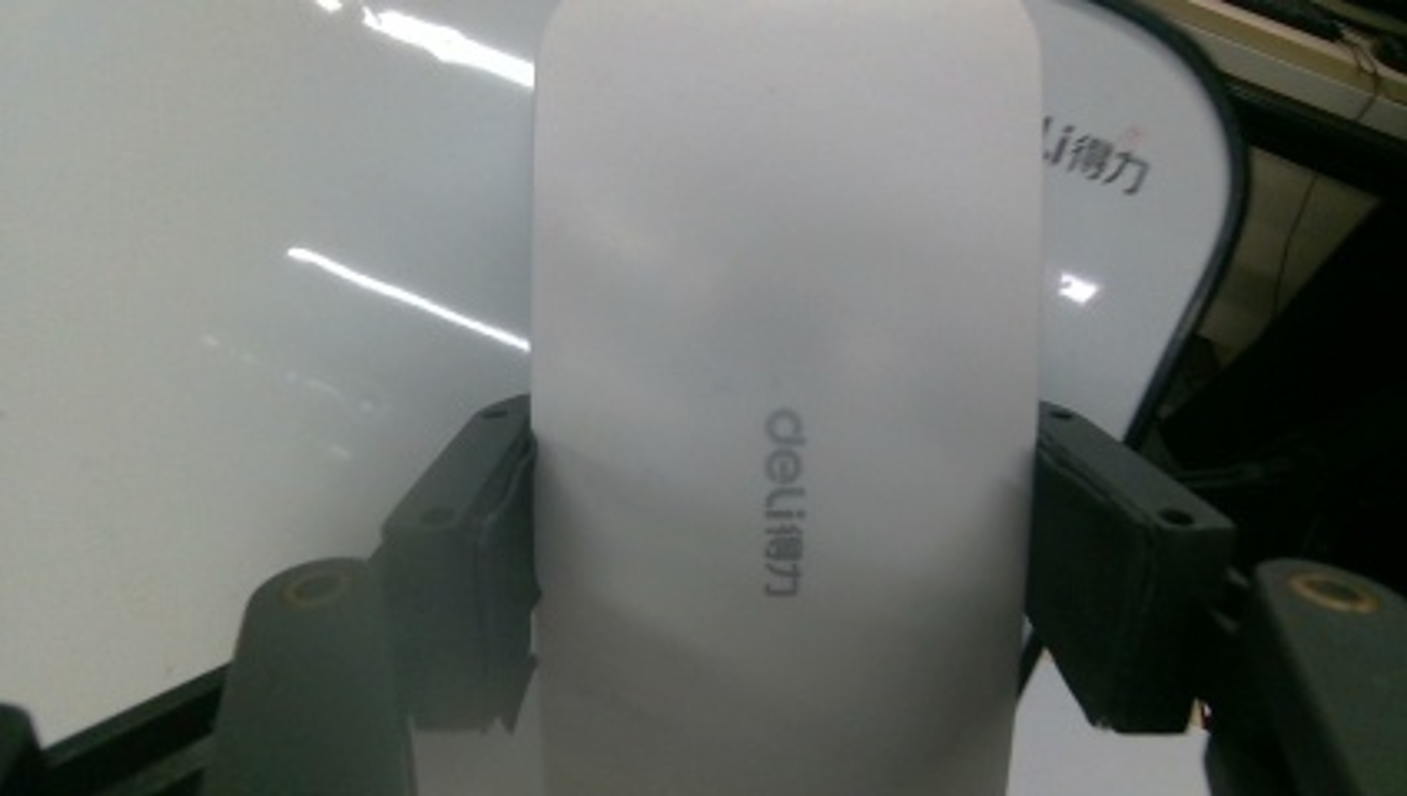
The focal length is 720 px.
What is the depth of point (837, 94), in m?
0.084
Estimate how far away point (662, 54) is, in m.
0.086
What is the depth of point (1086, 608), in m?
0.076
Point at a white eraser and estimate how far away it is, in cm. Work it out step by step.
Location: (781, 250)
Opposite edges: (532, 397), (1033, 397)
Apparent size = 1033 - 532 = 501 px
Real size ~ 5.9 cm
Distance from the camera = focal length * real size / apparent size = 720 * 5.9 / 501 = 8.5 cm
